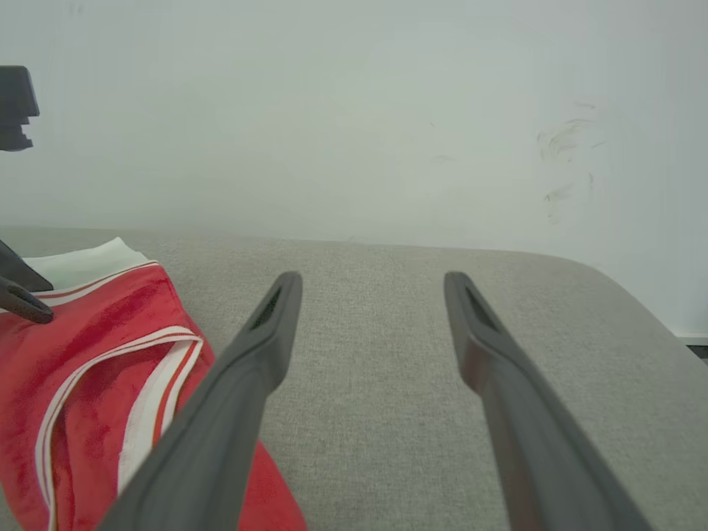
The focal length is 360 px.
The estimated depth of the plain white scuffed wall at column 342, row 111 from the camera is 53.5 cm.
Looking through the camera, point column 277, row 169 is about 58.1 cm away.
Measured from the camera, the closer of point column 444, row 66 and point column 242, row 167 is point column 444, row 66.
